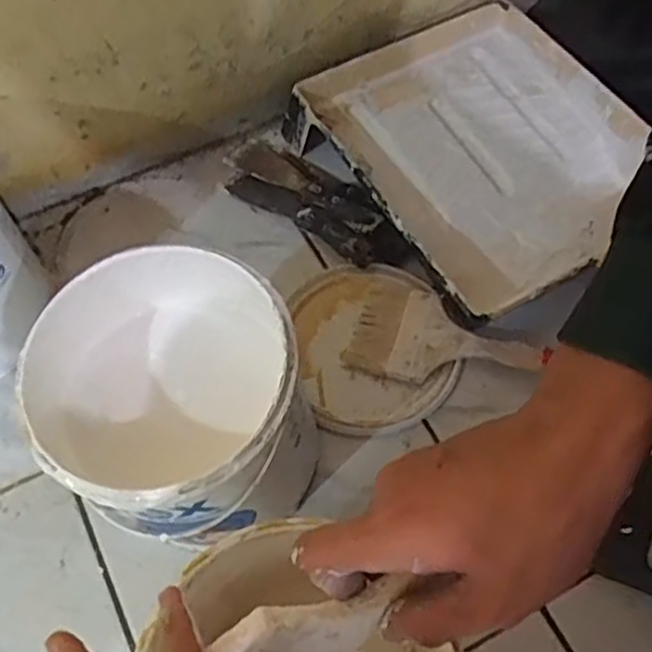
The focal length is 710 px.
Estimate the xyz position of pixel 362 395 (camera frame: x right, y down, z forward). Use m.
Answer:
(0.034, 0.065, 0.662)

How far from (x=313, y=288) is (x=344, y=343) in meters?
0.076

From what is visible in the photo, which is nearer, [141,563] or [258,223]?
[141,563]

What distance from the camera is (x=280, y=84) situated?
0.825 meters

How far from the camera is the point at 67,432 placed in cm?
51.8

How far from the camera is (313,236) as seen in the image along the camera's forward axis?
757 millimetres

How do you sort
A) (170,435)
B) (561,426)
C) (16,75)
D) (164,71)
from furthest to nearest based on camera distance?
(164,71) → (16,75) → (170,435) → (561,426)

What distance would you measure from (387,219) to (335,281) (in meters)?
0.082

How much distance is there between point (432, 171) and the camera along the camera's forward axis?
77.2 cm

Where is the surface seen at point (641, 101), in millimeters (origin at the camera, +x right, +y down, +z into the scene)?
(342, -243, 760)

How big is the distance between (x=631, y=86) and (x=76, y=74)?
22.64 inches

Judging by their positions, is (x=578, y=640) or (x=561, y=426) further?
(x=578, y=640)

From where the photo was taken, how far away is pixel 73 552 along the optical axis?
23.49 inches

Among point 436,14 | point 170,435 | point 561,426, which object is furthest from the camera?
point 436,14

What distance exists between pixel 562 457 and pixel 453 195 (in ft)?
1.740

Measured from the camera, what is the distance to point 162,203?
801 mm

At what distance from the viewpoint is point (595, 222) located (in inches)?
29.38

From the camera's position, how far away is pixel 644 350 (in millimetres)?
301

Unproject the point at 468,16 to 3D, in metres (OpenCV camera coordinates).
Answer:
(0.170, -0.371, 0.848)

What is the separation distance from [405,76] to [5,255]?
1.554ft

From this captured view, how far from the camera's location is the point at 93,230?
0.783m

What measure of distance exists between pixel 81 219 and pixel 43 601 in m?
0.404
